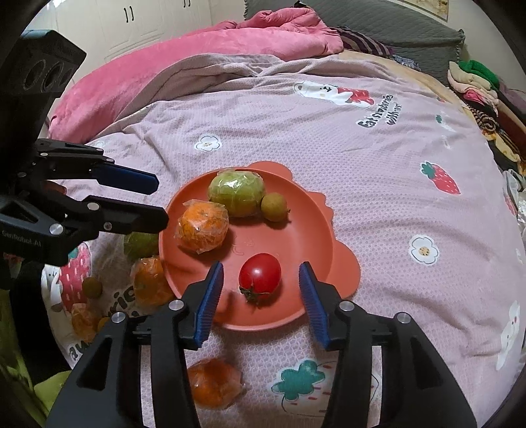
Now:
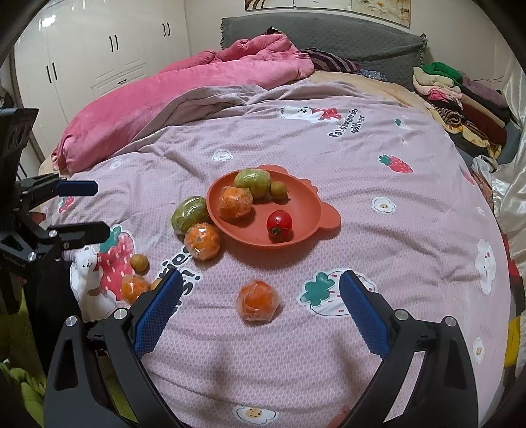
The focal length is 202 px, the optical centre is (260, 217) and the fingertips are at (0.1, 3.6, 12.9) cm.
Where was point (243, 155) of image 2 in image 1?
[236, 143]
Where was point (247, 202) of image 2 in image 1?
[215, 233]
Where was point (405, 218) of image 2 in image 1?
[447, 275]
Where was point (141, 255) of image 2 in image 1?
[93, 280]
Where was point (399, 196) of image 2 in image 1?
[444, 234]
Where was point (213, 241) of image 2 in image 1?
[160, 288]
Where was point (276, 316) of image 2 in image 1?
[234, 402]
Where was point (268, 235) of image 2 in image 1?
[241, 293]
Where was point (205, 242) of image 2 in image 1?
[148, 290]
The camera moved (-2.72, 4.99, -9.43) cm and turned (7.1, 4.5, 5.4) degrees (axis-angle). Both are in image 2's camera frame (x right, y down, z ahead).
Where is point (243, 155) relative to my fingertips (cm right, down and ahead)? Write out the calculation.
Same point in image 1: (236, 143)
Lens distortion: small
With the camera's turn undone = (236, 143) rotated by (-7.1, -4.5, -5.4) degrees = (215, 173)
Shift in x = 215 - 243 = -28 px
Pixels from centre = 215 - 260 = -45 px
Depth = (focal length * move right - pixels from centre * move ahead) / shift = (202 * (-2.72) - (-45) * (-9.43)) / (-28) = (-549.44 - 424.35) / (-28) = -973.79 / (-28) = 34.8 cm
Right of the camera ~ -3.1 cm
Down from the camera ~ -11.0 cm
Offset = (right, down, depth) - fingertips = (-3.1, -11.0, 34.8) - (0.1, 3.6, 12.9) = (-3.2, -14.6, 21.9) cm
Between the fingers? no
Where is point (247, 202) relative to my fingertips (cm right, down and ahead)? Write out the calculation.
Same point in image 1: (215, 233)
Lens distortion: small
With the camera's turn undone = (215, 233) rotated by (-7.1, -4.5, -5.4) degrees = (200, 264)
Shift in y = 264 - 202 = 62 px
Pixels from centre = 264 - 217 = 47 px
Depth = (focal length * move down - pixels from centre * move ahead) / shift = (202 * 4.99 - 47 * (-9.43)) / 62 = (1007.98 - (-443.21)) / 62 = 1451.19 / 62 = 23.4 cm
Right of the camera = (x - centre x) * depth / focal length = (247 - 260) * 23.4 / 202 = -1.5 cm
Down from the camera = (y - centre y) * depth / focal length = (202 - 217) * 23.4 / 202 = -1.7 cm
Offset = (right, down, depth) - fingertips = (-1.5, -1.7, 23.4) - (0.1, 3.6, 12.9) = (-1.6, -5.3, 10.5) cm
Between the fingers? no
